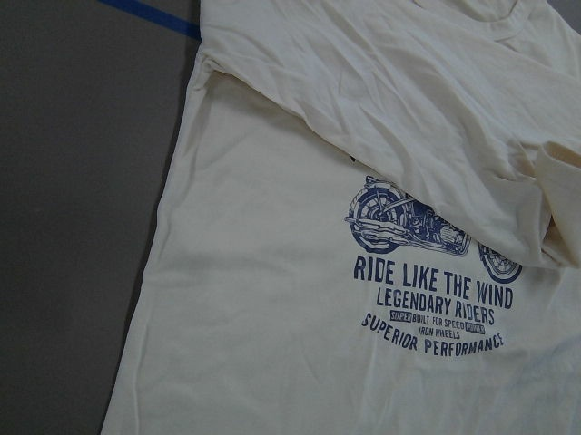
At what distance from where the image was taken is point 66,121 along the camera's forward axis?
9.37 inches

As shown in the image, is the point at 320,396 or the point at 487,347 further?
the point at 487,347

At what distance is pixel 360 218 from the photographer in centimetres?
30.4

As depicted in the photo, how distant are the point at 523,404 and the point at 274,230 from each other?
25.1 cm

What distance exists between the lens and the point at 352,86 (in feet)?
1.04

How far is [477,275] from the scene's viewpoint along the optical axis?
0.34 meters

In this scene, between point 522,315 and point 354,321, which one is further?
point 522,315

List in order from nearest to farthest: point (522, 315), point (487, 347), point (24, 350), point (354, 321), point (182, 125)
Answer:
point (24, 350) < point (182, 125) < point (354, 321) < point (487, 347) < point (522, 315)

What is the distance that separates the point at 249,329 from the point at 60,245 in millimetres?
116

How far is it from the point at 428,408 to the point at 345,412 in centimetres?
6.8

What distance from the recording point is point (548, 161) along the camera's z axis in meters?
0.34

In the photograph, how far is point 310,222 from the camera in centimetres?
28.6

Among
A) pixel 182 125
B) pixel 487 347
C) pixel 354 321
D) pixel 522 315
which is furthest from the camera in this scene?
pixel 522 315

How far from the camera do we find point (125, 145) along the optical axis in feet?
0.82

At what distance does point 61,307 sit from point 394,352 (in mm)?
212

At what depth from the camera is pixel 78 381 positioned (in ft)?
0.72

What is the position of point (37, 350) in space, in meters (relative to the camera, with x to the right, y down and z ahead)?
(-0.130, 0.067, 0.215)

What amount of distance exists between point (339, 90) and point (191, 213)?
14.3 cm

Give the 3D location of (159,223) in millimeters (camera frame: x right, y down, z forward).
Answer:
(-78, 2, 249)

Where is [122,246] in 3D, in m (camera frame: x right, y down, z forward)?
(-0.096, 0.015, 0.239)

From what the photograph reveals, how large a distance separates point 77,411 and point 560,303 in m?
0.38

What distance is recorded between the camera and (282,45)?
0.30 meters
